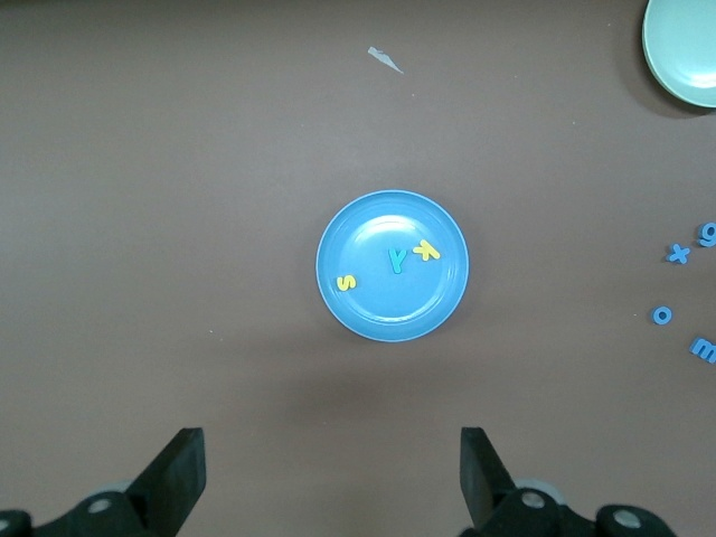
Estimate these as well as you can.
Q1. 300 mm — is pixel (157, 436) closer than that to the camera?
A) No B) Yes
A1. A

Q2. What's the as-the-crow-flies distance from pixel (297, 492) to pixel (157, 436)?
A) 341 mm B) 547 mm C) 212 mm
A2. C

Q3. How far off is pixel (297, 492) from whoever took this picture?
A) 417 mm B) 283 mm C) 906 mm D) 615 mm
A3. D

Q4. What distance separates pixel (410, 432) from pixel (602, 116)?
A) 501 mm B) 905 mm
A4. A

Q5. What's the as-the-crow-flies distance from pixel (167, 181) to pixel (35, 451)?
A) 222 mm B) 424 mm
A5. B

